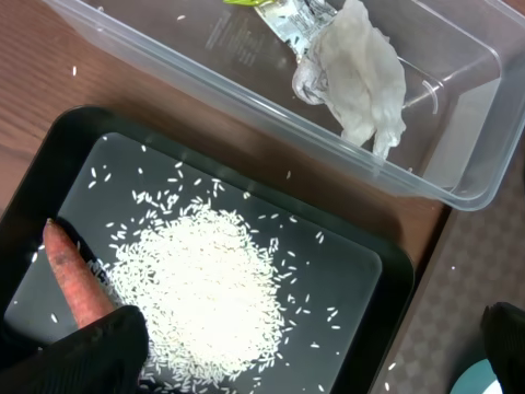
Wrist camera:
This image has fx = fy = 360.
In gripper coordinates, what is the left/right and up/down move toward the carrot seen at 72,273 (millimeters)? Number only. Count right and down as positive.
(-165, 81)
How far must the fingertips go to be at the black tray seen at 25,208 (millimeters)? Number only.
235
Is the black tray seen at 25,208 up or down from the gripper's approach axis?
down
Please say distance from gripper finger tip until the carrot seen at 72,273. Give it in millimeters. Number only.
222
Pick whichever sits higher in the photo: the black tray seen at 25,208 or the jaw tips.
the black tray seen at 25,208
